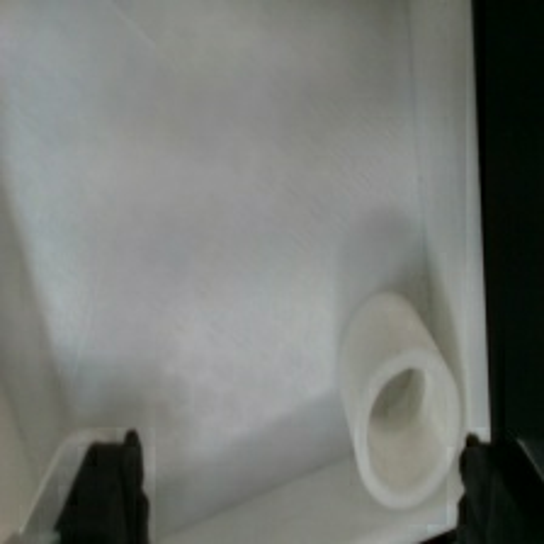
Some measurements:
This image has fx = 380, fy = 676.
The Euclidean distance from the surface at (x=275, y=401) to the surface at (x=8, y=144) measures 0.10m.
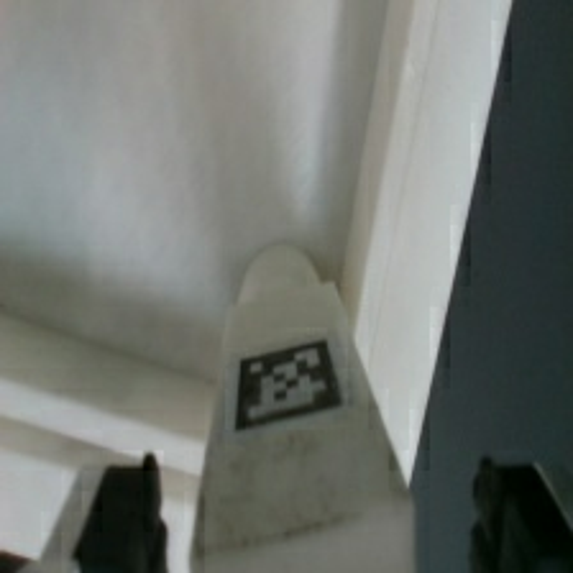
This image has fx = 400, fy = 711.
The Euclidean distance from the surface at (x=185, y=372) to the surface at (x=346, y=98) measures 0.08m.
